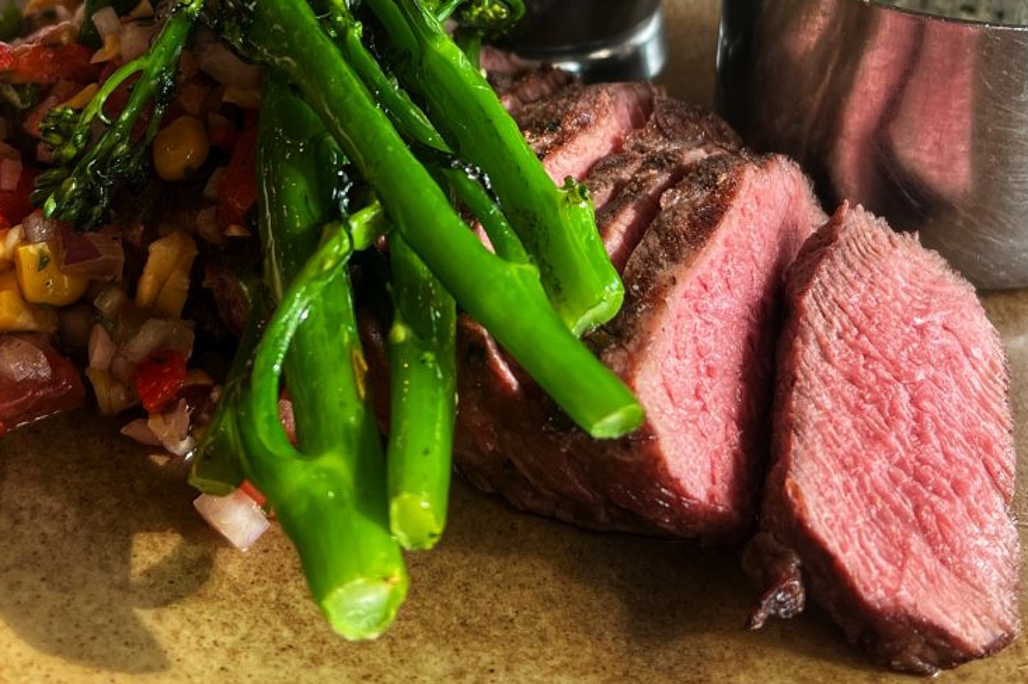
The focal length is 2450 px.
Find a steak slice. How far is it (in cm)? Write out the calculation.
Position in the image: (891, 453)
Endpoints: (856, 206), (909, 667)
Apparent size = sqrt((909 - 856)^2 + (667 - 206)^2) = 464 px
True size: about 6.5 cm
Depth = focal length * true size / apparent size = 2450 * 6.5 / 464 = 34.3 cm
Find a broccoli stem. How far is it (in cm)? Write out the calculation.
Position in the image: (313, 379)
Endpoints: (276, 83), (348, 639)
Apparent size = sqrt((348 - 276)^2 + (639 - 83)^2) = 561 px
True size: about 7.4 cm
Depth = focal length * true size / apparent size = 2450 * 7.4 / 561 = 32.3 cm
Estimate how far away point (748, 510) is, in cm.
34.2
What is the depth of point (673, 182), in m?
0.367
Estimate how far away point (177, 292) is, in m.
0.359
